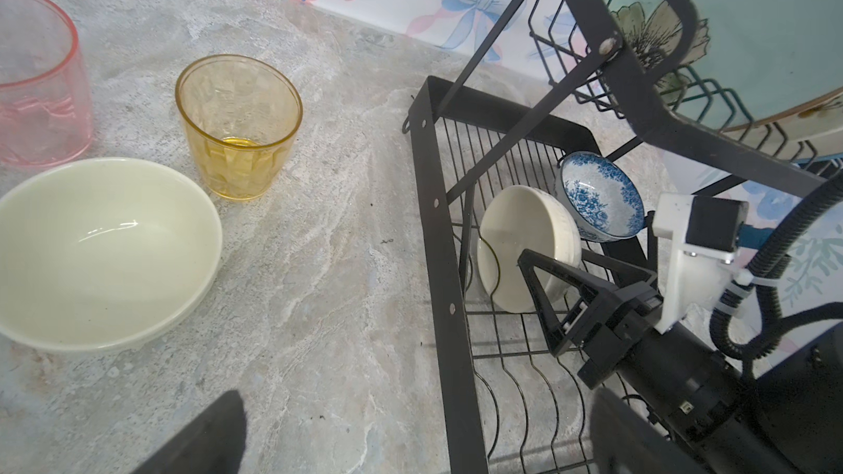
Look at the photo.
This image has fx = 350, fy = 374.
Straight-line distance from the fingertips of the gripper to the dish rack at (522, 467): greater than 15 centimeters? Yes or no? Yes
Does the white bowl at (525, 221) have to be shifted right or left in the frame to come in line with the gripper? Left
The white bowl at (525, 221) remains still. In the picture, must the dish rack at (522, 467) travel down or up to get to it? Up
